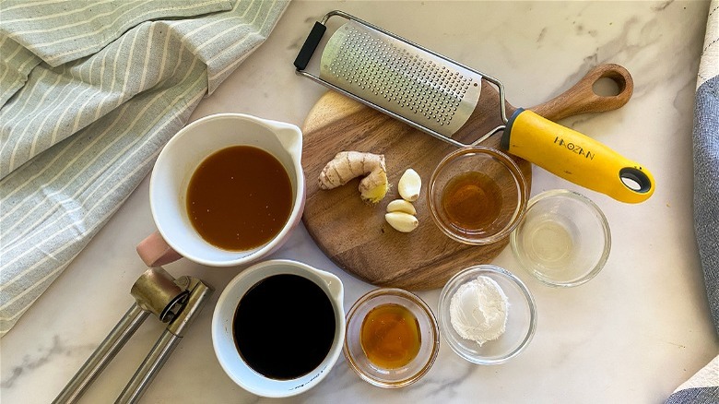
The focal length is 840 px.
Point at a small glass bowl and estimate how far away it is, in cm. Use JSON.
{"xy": [514, 317], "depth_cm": 63.1}
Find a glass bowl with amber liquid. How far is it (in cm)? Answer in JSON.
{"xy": [391, 338], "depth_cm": 63.2}
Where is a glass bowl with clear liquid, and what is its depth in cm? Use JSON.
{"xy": [562, 238], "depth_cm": 64.5}
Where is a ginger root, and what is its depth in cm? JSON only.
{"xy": [355, 170], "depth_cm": 61.5}
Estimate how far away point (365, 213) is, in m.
0.629
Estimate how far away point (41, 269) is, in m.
0.624
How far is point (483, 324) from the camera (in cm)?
62.5
